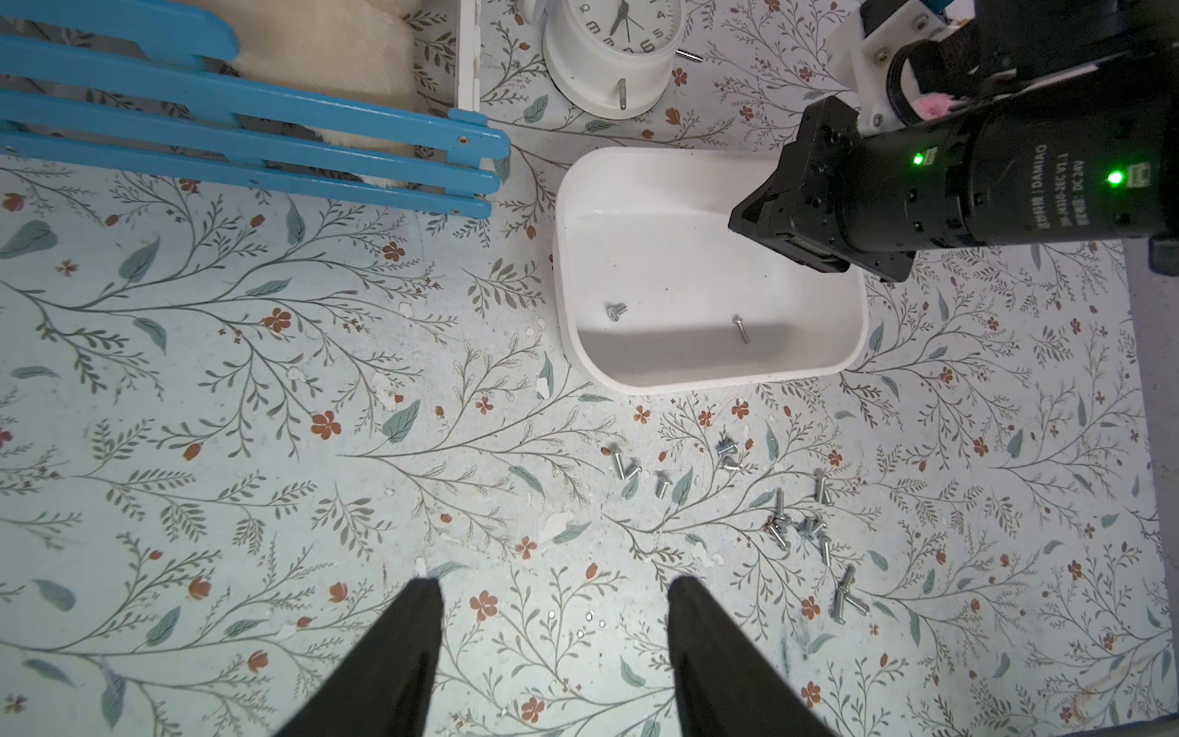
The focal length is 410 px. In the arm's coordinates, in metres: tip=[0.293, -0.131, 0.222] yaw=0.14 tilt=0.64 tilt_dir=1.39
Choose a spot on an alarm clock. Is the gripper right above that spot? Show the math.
Alarm clock: at (607, 57)
Spot straight below the gripper: (496, 481)
Offset right in the image ≈ 0.073 m
Offset up in the image ≈ 0.295 m
Image right, in the arm's axes = (cos(yaw), sin(yaw)) = (cos(0.14), sin(0.14)) = (0.990, 0.140)
Image up, in the arm's axes = (-sin(yaw), cos(yaw)) = (-0.140, 0.990)
Move = offset right × image right + offset up × image up = 0.073 × (0.990, 0.140) + 0.295 × (-0.140, 0.990) = (0.031, 0.302) m
New position = tip + move = (0.293, -0.131) + (0.031, 0.302) = (0.324, 0.171) m
Length of the move = √(0.031² + 0.302²) = 0.304 m
Lined up (within 0.02 m)? 0.304 ≥ 0.02, so no
